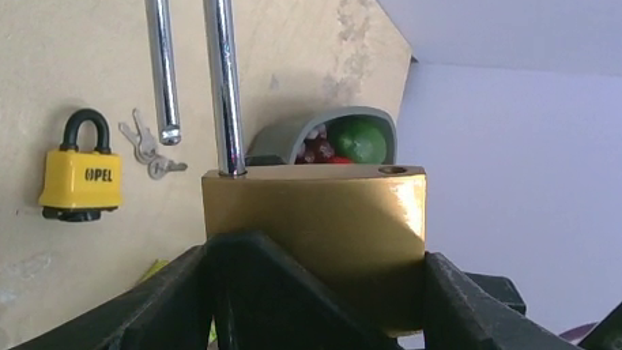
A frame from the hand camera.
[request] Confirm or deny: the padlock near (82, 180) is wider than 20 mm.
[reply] yes
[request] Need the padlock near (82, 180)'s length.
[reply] 70 mm
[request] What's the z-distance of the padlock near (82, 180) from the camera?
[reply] 321 mm
